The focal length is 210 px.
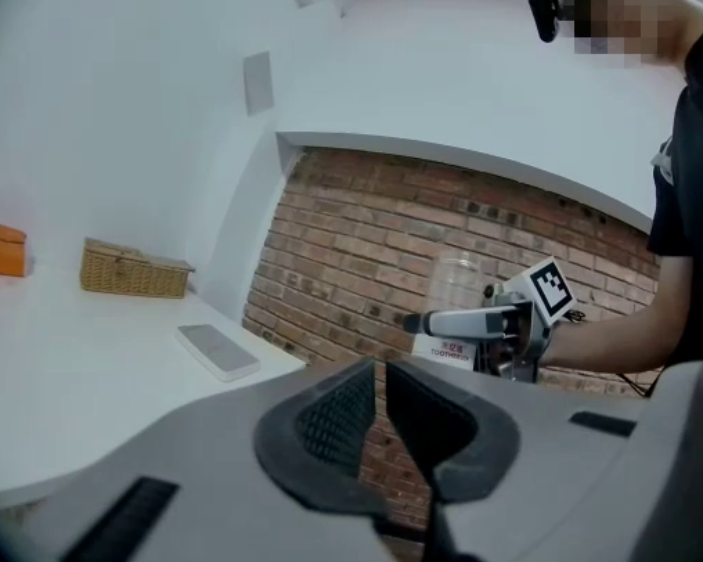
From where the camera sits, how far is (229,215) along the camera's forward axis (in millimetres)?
635

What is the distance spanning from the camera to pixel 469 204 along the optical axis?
0.56m

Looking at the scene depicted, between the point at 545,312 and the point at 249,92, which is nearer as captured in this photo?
the point at 545,312

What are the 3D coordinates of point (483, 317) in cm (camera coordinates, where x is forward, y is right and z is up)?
(17.7, 12.6, -3.8)

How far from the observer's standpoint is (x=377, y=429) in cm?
59.8

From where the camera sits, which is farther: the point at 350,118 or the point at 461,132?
the point at 350,118

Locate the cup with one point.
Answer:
[458, 289]

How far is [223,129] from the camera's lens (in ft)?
1.96

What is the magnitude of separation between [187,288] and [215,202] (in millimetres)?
309

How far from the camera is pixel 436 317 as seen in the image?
0.18 metres

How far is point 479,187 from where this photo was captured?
0.55 metres

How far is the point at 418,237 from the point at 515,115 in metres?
0.49

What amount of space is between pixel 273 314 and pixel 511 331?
0.73 m

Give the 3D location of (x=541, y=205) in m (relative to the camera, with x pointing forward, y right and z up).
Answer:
(0.482, 0.607, 0.235)

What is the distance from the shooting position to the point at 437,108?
1.484 feet

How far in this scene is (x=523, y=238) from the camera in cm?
50.2

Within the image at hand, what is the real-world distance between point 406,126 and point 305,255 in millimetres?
527
